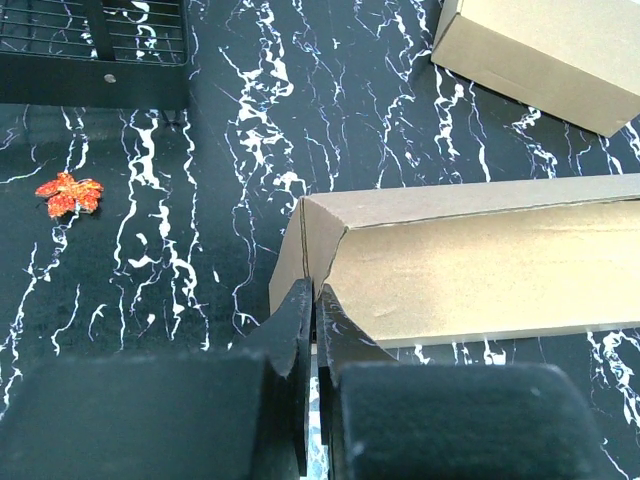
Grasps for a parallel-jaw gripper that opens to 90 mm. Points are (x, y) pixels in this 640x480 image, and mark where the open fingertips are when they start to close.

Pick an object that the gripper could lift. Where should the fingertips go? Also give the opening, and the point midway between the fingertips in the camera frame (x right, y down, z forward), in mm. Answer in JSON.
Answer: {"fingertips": [[44, 171], [103, 227]], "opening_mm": 70, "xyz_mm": [-204, -37, 317]}

